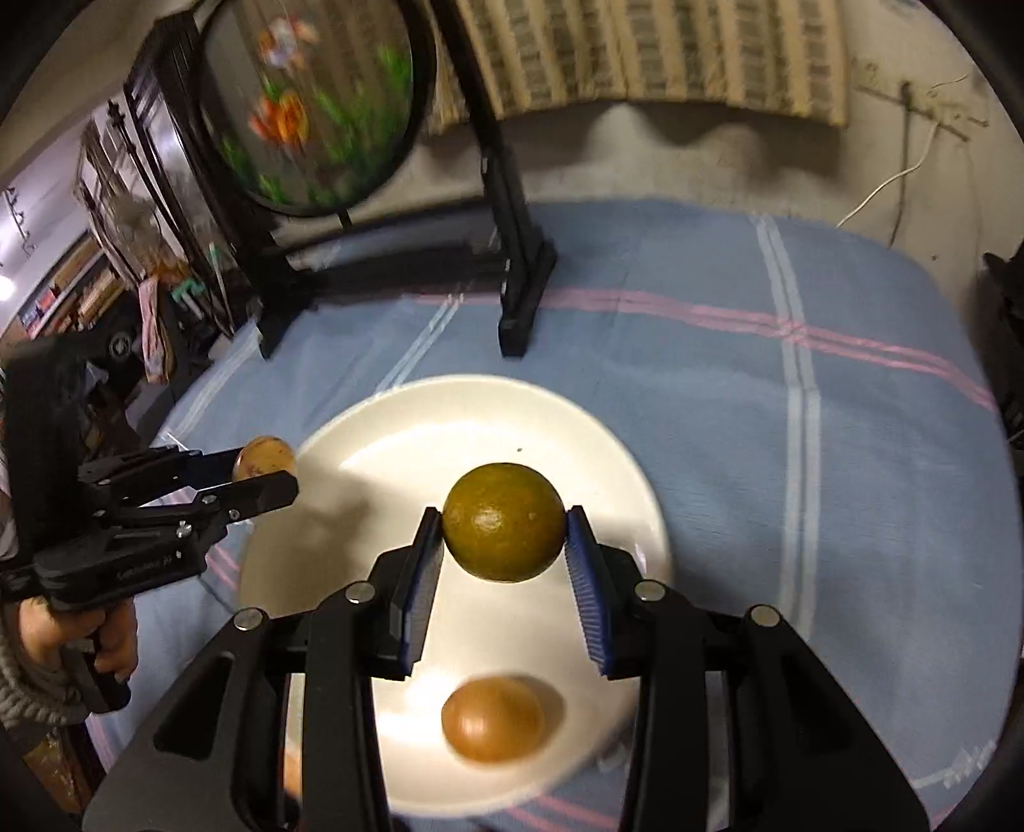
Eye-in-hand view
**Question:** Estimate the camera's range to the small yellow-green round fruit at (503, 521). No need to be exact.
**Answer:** About 10cm.

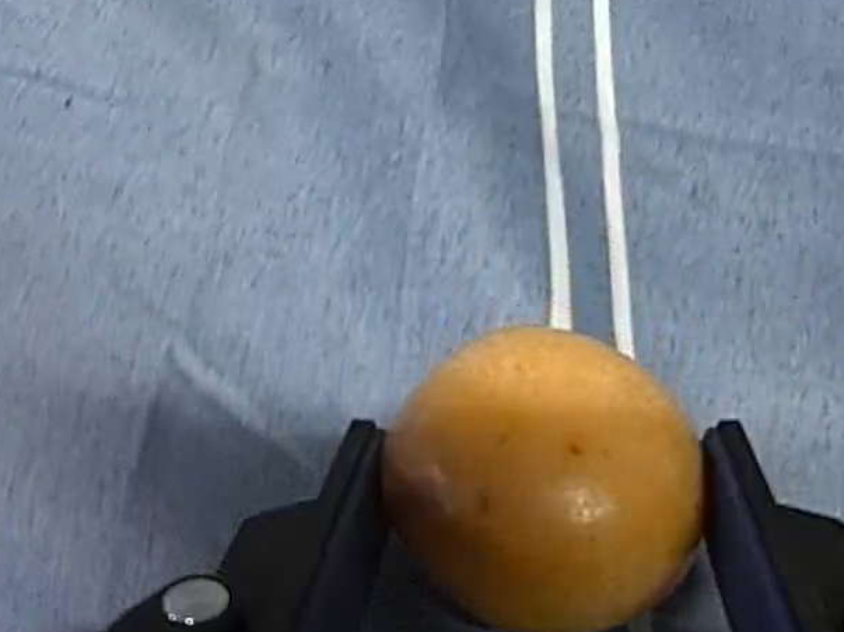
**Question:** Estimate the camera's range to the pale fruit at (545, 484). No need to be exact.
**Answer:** About 10cm.

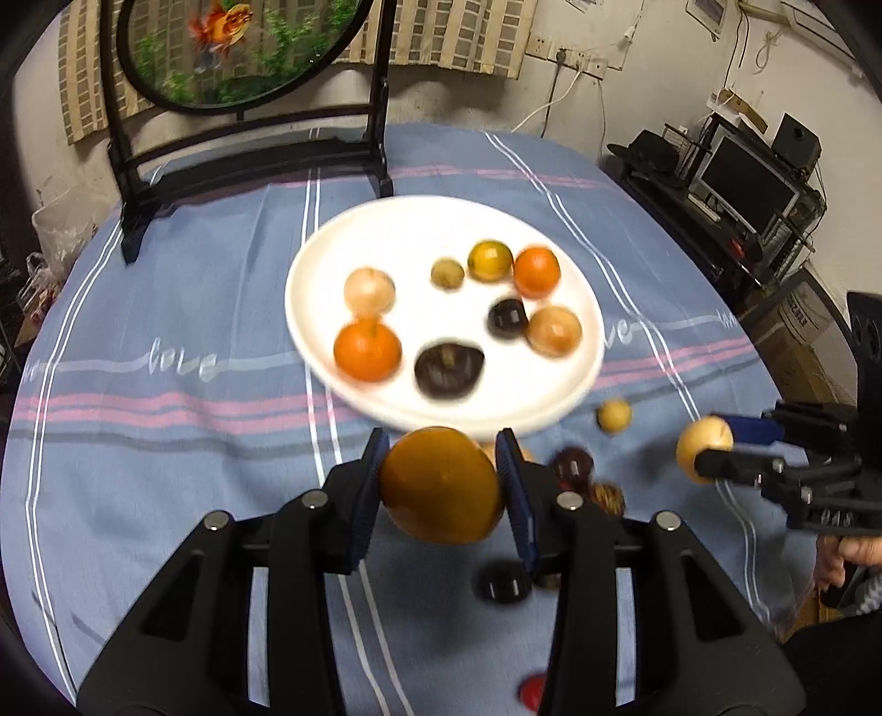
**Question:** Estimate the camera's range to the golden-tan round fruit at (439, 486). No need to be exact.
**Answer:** About 9cm.

